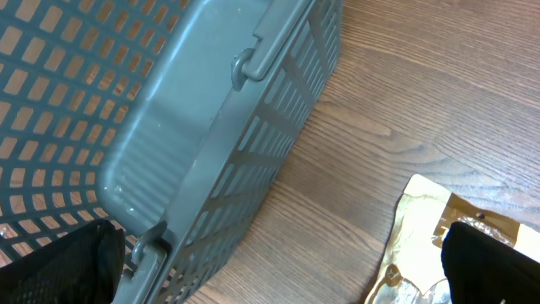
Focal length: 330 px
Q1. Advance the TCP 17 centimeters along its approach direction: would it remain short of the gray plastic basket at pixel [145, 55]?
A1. yes

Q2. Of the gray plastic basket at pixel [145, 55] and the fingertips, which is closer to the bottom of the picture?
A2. the fingertips

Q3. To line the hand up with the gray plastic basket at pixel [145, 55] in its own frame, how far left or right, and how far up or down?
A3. 0.175 meters left / 0.036 meters down

